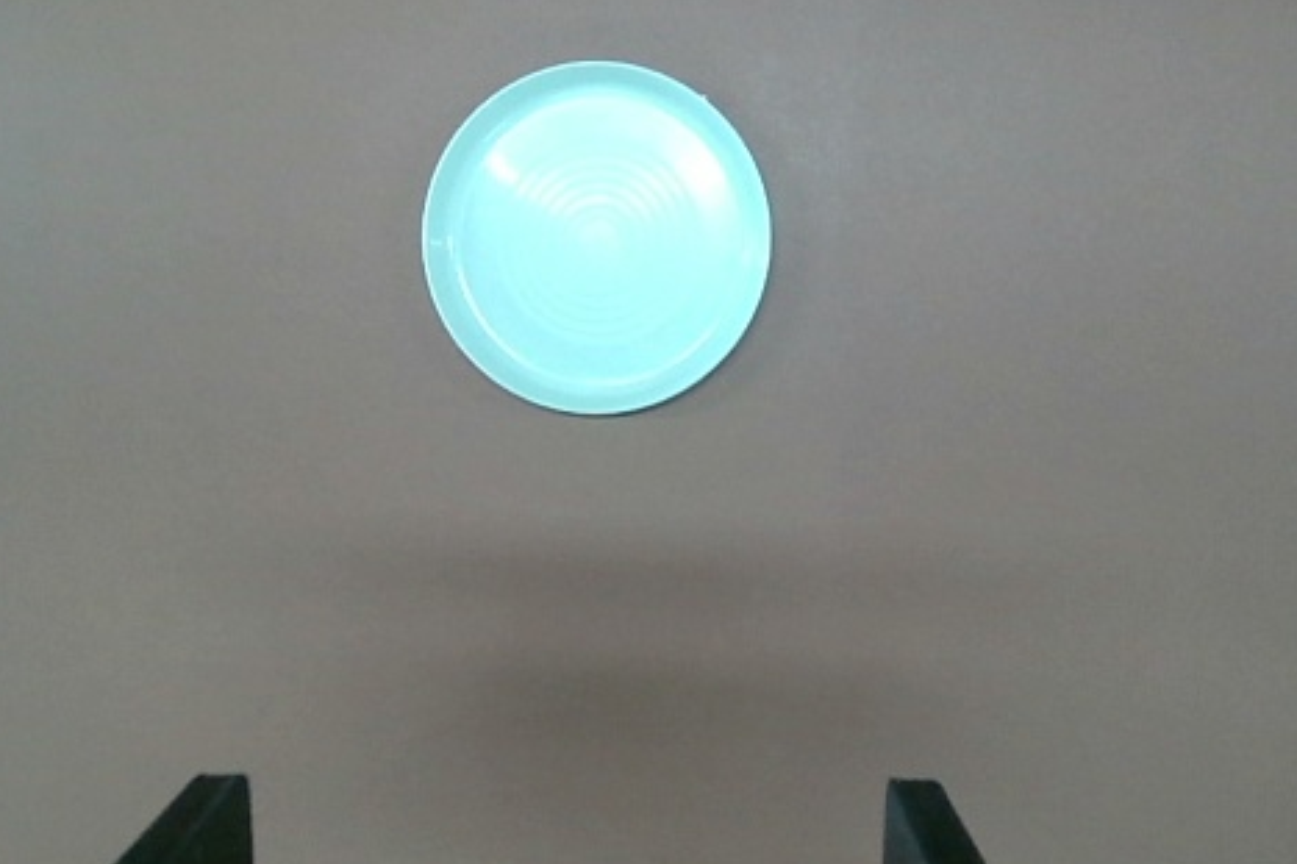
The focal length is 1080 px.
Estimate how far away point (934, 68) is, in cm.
56.0
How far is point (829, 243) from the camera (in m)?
0.57
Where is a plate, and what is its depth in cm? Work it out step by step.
Location: (595, 223)
Opposite edges: (597, 62), (597, 412)
Size in pixels = 412 - 62 = 350 px
True size ≈ 18.6 cm
Distance = focal length * true size / size in pixels = 1080 * 18.6 / 350 = 57.4 cm
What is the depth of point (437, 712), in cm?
61.1
